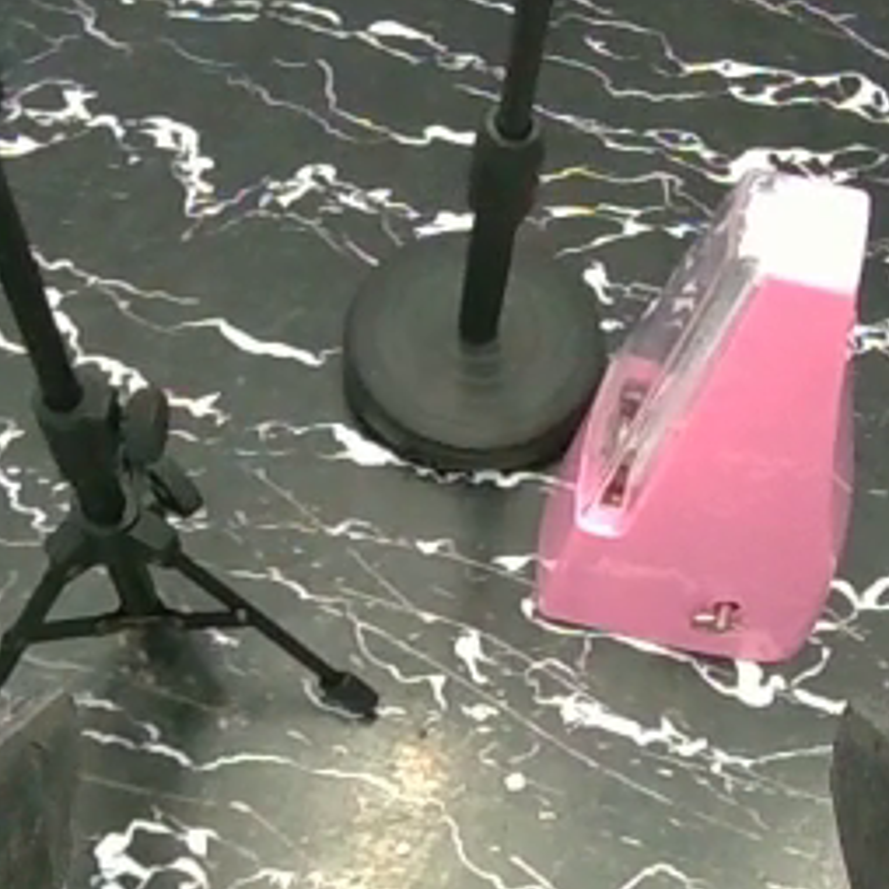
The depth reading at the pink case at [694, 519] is 472 millimeters.
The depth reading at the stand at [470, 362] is 570 millimeters.
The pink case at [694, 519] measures 87 millimeters across.
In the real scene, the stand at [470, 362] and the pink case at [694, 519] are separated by 143 millimeters, point to point.
